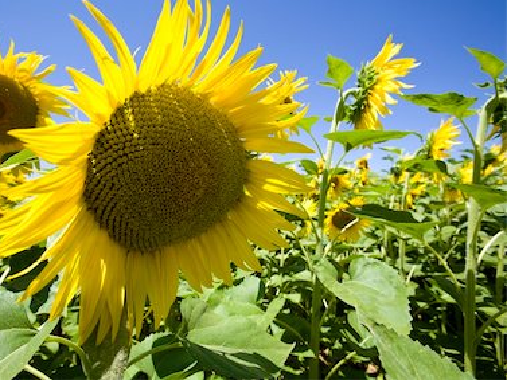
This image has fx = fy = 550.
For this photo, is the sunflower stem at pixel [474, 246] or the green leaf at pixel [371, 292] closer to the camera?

The green leaf

